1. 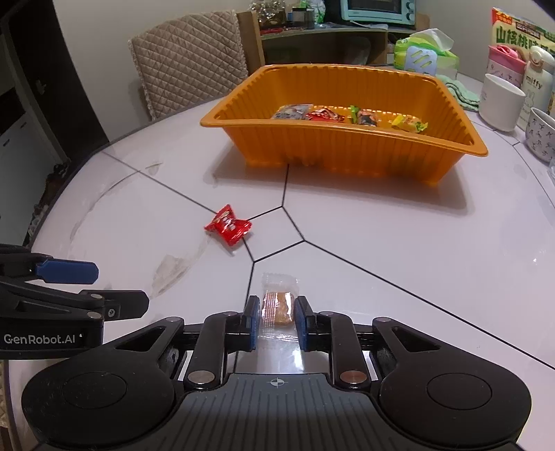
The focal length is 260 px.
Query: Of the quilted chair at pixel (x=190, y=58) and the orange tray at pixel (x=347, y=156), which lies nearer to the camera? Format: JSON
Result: {"value": "orange tray"}
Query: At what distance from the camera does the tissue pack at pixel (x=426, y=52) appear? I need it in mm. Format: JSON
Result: {"value_mm": 316}
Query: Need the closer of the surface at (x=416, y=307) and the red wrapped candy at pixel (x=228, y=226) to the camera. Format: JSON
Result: {"value": "surface at (x=416, y=307)"}
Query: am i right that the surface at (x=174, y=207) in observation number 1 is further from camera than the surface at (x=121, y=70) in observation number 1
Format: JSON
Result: {"value": false}
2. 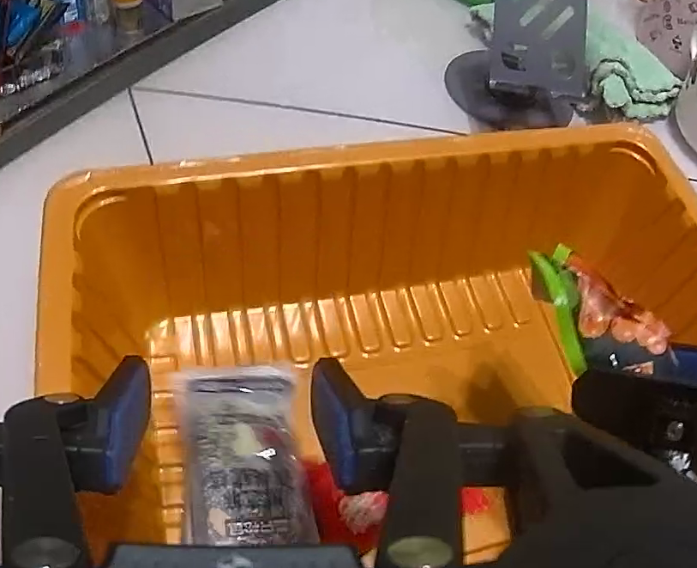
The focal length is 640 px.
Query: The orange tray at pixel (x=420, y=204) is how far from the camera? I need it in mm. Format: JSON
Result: {"value_mm": 267}
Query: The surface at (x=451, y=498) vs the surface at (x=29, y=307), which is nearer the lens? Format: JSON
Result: {"value": "surface at (x=451, y=498)"}
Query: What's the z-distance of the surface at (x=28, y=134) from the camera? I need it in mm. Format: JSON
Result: {"value_mm": 325}
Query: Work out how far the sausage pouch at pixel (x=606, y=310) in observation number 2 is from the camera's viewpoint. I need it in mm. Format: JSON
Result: {"value_mm": 185}
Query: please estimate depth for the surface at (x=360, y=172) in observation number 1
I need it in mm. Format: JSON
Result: {"value_mm": 253}
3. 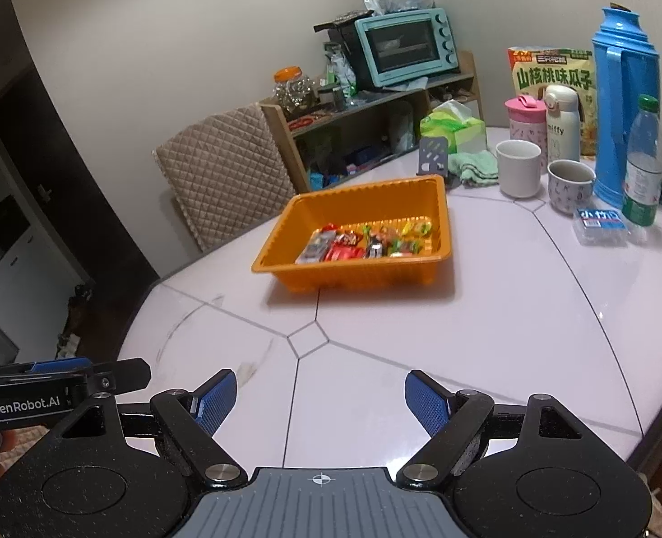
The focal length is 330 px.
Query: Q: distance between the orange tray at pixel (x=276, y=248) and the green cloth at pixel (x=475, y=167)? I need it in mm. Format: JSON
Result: {"value_mm": 403}
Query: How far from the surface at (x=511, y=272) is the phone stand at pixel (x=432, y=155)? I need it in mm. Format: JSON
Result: {"value_mm": 290}
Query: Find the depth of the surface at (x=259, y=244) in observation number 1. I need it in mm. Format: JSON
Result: {"value_mm": 218}
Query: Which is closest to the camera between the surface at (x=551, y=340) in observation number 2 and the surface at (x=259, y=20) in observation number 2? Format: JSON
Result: {"value": "surface at (x=551, y=340) in observation number 2"}
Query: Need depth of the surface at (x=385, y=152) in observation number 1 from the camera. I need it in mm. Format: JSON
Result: {"value_mm": 213}
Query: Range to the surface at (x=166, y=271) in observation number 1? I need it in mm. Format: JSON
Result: {"value_mm": 213}
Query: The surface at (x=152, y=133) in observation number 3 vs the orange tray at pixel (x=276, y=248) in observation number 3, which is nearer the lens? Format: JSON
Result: {"value": "orange tray at pixel (x=276, y=248) in observation number 3"}
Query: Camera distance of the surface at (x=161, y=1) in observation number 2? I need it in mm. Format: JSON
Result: {"value_mm": 906}
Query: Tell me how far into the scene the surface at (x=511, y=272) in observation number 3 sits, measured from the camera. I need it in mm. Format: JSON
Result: {"value_mm": 417}
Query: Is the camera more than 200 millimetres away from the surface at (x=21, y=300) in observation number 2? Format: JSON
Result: {"value": true}
